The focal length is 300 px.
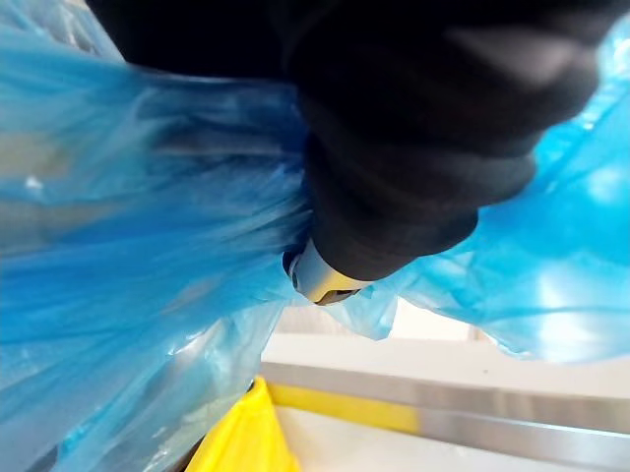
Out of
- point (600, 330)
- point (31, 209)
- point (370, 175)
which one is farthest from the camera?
point (600, 330)

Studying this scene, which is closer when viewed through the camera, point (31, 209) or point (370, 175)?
point (370, 175)

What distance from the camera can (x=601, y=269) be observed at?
109 mm

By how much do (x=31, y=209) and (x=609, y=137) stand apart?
181 mm

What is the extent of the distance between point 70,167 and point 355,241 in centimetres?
8.6

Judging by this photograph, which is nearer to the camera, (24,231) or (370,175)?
(370,175)

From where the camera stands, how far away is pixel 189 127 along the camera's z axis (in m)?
0.09

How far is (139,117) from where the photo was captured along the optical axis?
0.09 meters

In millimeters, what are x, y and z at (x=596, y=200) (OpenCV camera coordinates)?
(90, -15, 98)

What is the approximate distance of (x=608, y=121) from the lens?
11.6 cm

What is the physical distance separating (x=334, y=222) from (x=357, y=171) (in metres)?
0.02

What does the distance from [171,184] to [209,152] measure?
0.63 inches

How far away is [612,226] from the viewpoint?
0.358ft

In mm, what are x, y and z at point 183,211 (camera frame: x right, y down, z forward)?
(-48, -12, 103)

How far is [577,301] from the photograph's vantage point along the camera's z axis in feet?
0.38

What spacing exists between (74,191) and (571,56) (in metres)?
0.12

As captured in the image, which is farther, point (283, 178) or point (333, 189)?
point (283, 178)

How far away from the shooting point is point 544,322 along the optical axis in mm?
126

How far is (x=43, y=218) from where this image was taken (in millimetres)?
88

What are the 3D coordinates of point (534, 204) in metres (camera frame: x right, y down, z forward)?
(0.075, -0.015, 0.106)

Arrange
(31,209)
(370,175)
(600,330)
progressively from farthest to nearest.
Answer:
(600,330)
(31,209)
(370,175)

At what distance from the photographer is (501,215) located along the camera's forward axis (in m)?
0.11

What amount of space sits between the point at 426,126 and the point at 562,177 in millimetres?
79
